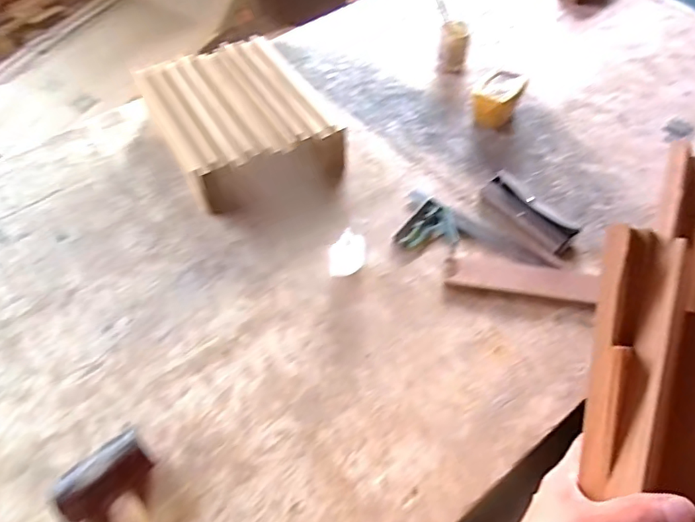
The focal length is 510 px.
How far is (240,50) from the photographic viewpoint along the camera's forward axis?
0.966 m

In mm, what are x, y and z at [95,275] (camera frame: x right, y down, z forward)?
(-386, 22, 783)

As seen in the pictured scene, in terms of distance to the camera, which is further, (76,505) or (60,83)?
(60,83)

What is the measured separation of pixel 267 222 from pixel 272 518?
0.438 metres

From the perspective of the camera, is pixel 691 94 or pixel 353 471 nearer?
pixel 353 471

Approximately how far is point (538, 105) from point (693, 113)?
0.308m

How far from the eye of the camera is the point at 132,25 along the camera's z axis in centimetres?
202.0

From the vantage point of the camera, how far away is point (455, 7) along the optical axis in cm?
134.0

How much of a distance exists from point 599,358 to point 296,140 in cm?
58.1

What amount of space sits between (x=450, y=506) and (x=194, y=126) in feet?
2.197

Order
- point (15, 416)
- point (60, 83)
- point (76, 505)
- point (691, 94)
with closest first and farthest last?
point (76, 505)
point (15, 416)
point (691, 94)
point (60, 83)

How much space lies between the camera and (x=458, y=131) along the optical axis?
0.980 meters

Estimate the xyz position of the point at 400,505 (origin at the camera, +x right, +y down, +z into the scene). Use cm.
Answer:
(6.1, 27.9, 58.4)

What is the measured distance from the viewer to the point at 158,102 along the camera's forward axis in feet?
2.876

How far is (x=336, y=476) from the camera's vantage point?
0.603 meters

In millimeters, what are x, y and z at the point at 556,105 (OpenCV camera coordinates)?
(418, -310, 1025)

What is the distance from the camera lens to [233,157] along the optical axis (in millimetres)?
801

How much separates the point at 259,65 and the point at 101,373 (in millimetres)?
587

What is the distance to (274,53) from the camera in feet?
3.137

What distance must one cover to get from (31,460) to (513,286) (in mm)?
665

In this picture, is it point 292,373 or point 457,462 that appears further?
point 292,373

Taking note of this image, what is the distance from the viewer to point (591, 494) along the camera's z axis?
0.351 m

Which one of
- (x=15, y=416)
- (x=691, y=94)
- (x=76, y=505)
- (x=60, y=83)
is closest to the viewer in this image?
(x=76, y=505)
